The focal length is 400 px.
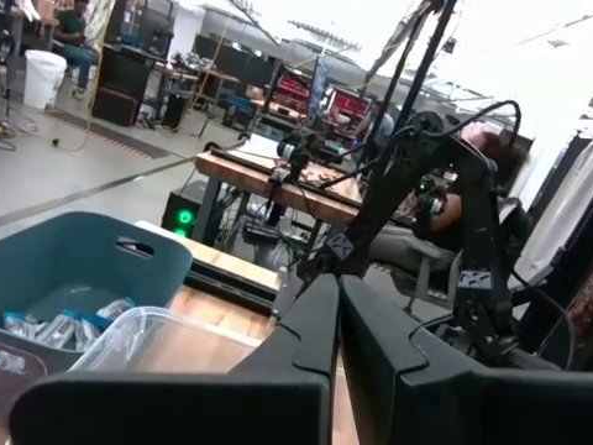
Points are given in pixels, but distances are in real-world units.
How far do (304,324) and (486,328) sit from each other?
0.490 m

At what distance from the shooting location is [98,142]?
430.4 cm

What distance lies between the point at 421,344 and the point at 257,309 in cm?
66.7

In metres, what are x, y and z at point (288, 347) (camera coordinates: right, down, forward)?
(-0.001, 0.021, 0.065)

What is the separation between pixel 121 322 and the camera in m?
0.340

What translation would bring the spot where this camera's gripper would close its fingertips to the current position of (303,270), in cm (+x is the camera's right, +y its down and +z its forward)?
(0.0, 6.3, 59.0)

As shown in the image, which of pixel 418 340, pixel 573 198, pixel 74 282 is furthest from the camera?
pixel 573 198

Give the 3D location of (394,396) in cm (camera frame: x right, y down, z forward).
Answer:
(1.5, 2.7, 6.1)

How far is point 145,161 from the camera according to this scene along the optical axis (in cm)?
430.0

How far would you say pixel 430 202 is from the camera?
1.619 meters

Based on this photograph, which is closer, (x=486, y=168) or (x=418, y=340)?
(x=418, y=340)

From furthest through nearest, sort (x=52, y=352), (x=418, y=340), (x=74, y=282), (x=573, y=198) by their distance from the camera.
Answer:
(x=573, y=198) → (x=74, y=282) → (x=52, y=352) → (x=418, y=340)

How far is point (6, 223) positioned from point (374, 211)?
248.2cm

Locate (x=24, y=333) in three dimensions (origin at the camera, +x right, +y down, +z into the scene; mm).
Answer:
(-317, 129, 467)

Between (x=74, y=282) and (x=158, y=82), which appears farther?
(x=158, y=82)

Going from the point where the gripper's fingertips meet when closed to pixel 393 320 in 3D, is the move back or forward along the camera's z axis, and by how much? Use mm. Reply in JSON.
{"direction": "back", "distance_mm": 33}

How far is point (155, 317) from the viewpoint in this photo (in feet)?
1.201

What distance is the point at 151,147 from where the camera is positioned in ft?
15.859

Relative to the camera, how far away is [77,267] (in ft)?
1.887

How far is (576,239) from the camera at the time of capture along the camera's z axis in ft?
1.995

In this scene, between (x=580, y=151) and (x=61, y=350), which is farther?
(x=580, y=151)

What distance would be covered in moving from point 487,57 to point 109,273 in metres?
5.258

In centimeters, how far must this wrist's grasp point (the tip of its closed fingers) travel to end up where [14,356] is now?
34.2

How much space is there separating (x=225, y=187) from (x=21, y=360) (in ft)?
5.626

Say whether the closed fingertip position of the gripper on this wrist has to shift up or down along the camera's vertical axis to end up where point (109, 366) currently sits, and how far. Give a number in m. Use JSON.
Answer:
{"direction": "down", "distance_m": 0.095}

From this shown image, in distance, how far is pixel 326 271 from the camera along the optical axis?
0.668m

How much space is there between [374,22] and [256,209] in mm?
3081
